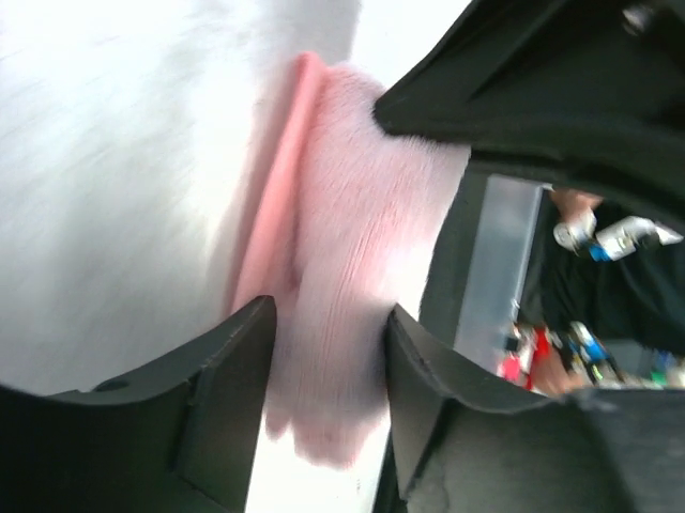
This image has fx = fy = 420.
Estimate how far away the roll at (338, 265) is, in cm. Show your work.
True size ≈ 6.3 cm
Edges: (250, 238), (420, 292)
Size in pixels = √((420 - 250)² + (292 - 238)²) = 178 px
Depth = focal length · true size / size in pixels = 420 · 6.3 / 178 = 14.9 cm
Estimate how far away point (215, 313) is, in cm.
14.3
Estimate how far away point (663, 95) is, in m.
0.096
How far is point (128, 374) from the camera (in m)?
0.082
